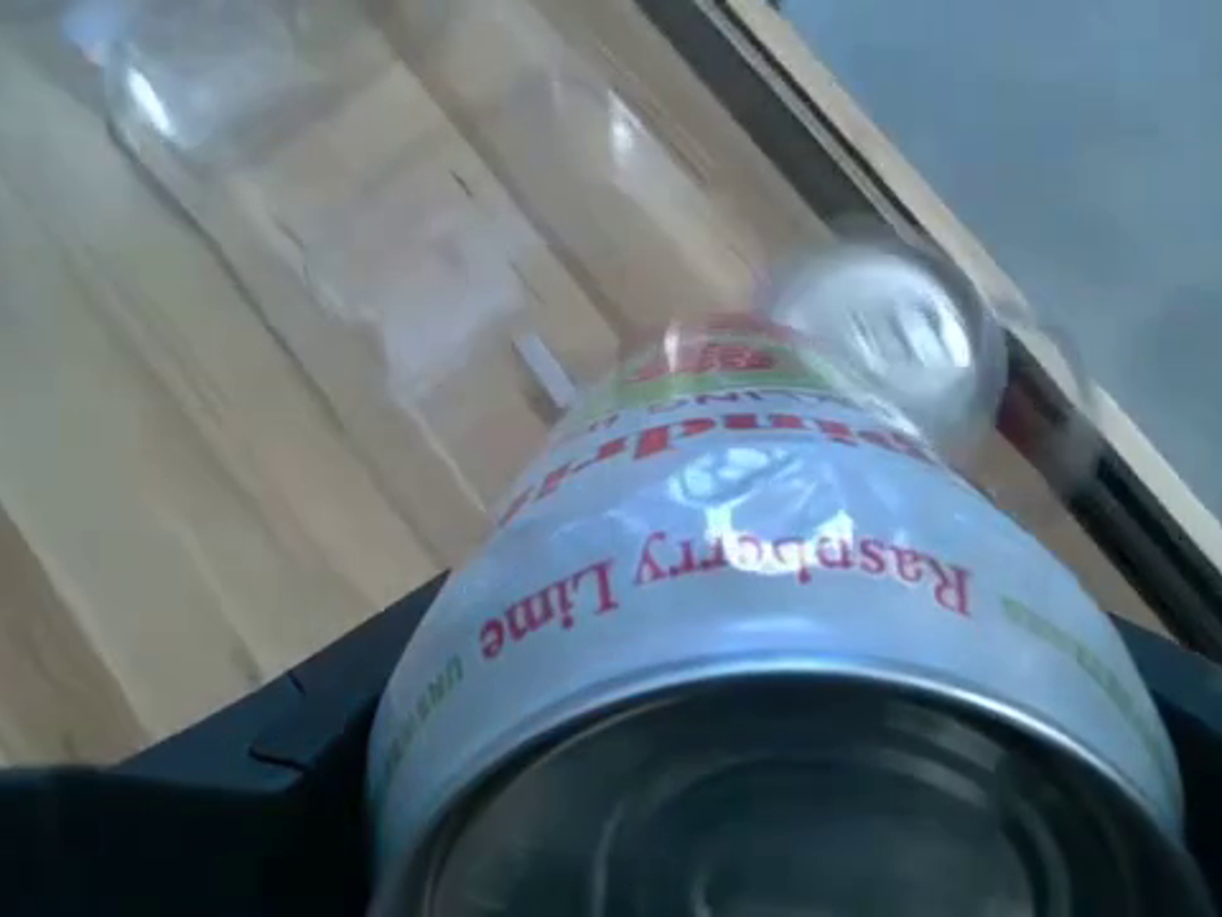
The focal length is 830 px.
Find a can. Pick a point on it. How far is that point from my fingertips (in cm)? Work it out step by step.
Where the fingertips would meet: at (725, 601), depth ≈ 10.9 cm
Can: at (767, 699), depth ≈ 5.5 cm
Ahead = object depth - fingertip depth = 5.5 - 10.9 = -5.4 cm
Right of the fingertips ≈ -0.2 cm
Down from the fingertips ≈ -0.3 cm
Total distance = √(ahead² + right² + down²) = √((-5.4)² + (-0.2)² + (-0.3)²) = 5.4 cm
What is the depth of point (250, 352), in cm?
32.1
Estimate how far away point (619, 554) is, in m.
0.065
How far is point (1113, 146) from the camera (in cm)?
128.8
